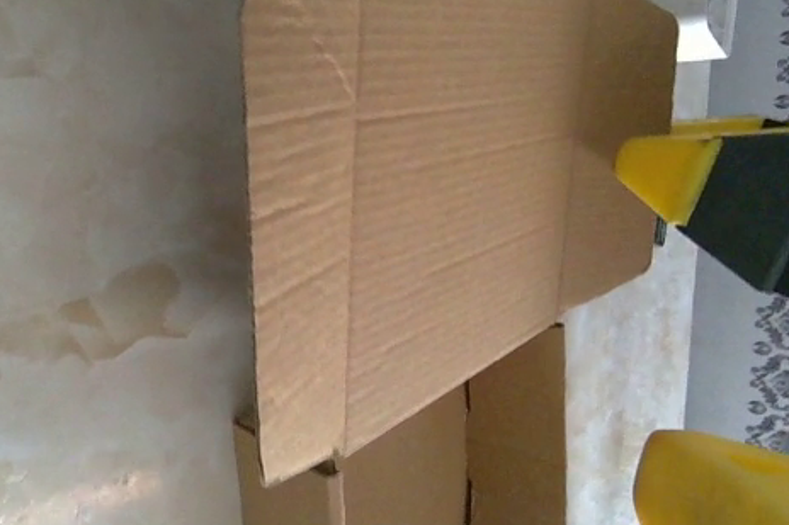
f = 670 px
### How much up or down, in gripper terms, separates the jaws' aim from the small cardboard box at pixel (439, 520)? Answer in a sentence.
The vertical component of the small cardboard box at pixel (439, 520)'s offset from the gripper axis, in the wrist image, is 21.4 centimeters down.

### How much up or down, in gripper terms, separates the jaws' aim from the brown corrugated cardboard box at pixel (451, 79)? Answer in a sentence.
The vertical component of the brown corrugated cardboard box at pixel (451, 79)'s offset from the gripper axis, in the wrist image, is 2.1 centimeters up.

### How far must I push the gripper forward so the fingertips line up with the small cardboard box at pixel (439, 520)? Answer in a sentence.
Along the tool axis, the small cardboard box at pixel (439, 520) sits beyond the tool tip by 16.6 centimeters.

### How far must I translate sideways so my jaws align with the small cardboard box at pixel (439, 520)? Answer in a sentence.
In the left-right direction, the small cardboard box at pixel (439, 520) is displaced from the claw by 6.9 centimeters to the right.

